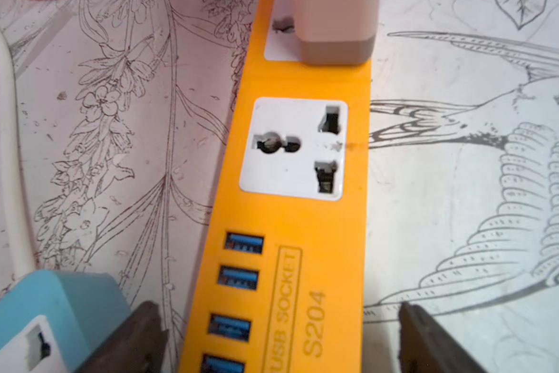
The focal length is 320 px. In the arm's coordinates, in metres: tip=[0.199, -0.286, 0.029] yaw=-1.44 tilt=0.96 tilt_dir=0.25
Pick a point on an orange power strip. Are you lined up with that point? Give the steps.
Orange power strip: pixel (270, 362)
Where the gripper would land, going straight down: (283, 320)
Gap right in the image ≈ -0.002 m
Gap up in the image ≈ -0.009 m
Image right, in the arm's axes = (cos(yaw), sin(yaw)) = (cos(-1.44), sin(-1.44)) = (0.130, -0.991)
Image up, in the arm's axes = (-sin(yaw), cos(yaw)) = (0.991, 0.130)
Move = gap right × image right + gap up × image up = -0.002 × (0.130, -0.991) + (-0.009) × (0.991, 0.130) = (-0.009, 0.001) m
Target = tip + move = (0.199, -0.286) + (-0.009, 0.001) = (0.190, -0.285) m
Distance to move = √((-0.009)² + 0.001²) = 0.009 m
Lined up (within 0.02 m)? 0.009 < 0.02, so yes
